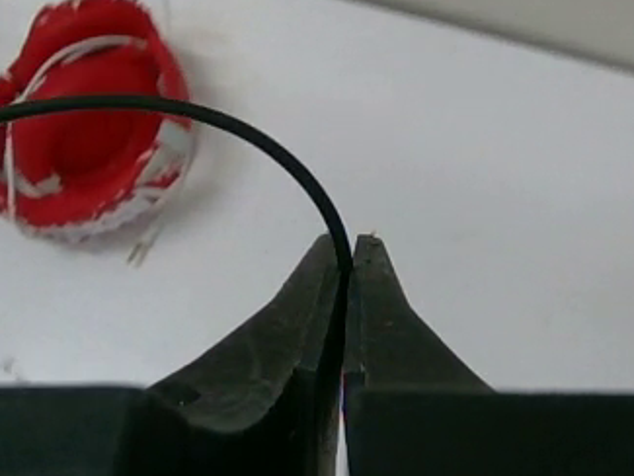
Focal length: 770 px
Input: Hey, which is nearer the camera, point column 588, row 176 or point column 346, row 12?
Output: point column 588, row 176
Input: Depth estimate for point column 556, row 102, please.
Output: approx. 18.5 in
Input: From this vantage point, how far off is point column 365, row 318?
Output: approx. 3.9 in
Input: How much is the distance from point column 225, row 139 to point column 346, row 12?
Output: approx. 4.9 in
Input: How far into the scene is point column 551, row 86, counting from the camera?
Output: approx. 18.7 in
